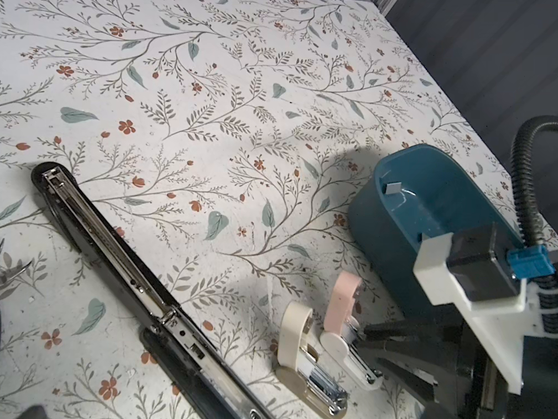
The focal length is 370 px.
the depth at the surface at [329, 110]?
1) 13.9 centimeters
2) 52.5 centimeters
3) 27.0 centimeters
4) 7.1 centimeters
2

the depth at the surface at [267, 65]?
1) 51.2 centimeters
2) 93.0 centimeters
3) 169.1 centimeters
1

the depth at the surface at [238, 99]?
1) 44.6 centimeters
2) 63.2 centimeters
1

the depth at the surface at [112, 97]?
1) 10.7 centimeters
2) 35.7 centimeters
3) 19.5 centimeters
2

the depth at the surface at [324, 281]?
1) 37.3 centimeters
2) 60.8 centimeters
1

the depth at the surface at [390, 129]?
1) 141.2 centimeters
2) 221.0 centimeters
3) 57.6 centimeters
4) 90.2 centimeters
3

